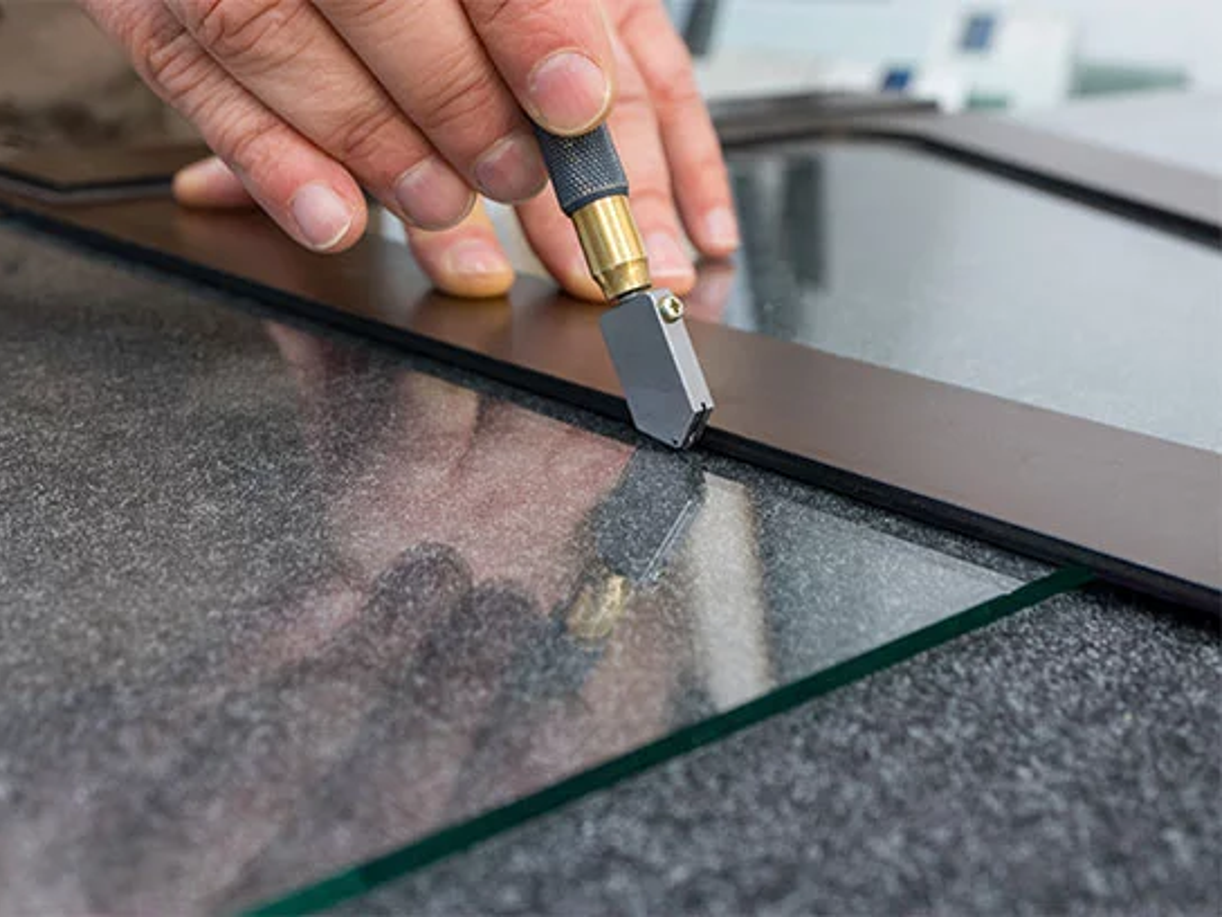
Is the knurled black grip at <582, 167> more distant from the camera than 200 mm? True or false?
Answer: True.
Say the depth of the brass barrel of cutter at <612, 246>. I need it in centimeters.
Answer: Approximately 30.2 cm.
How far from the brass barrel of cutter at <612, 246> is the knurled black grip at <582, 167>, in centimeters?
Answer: Approximately 1.4 cm.
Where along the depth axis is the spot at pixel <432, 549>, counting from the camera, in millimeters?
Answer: Approximately 267 mm.
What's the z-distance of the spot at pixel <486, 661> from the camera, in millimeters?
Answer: Approximately 242 mm.
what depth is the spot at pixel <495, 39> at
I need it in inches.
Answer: Approximately 12.1 in.
